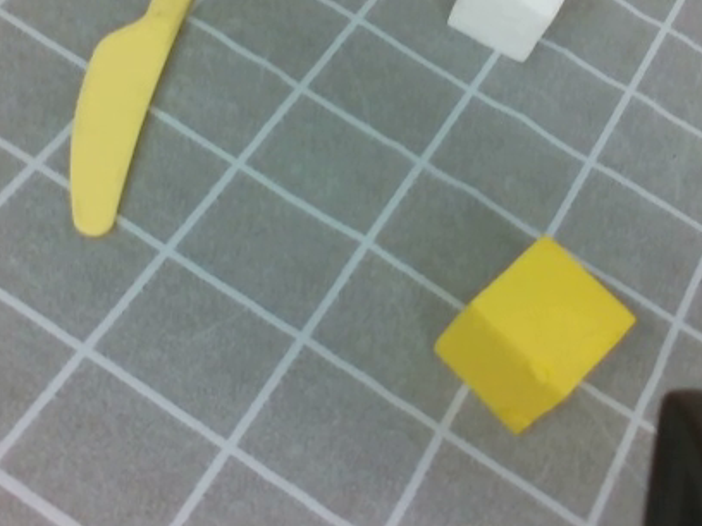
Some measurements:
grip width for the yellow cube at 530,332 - 4.7 centimeters
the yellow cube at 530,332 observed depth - 28.0 centimeters
